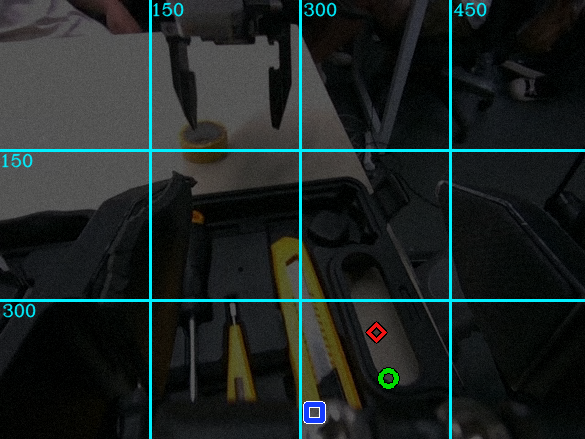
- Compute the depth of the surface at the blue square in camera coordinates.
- 4.7 cm.
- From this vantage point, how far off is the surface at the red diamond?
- Its depth is about 23.1 cm.
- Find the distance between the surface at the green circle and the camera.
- 20.7 cm.
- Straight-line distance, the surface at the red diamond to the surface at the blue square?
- Somewhere around 19.7 cm.
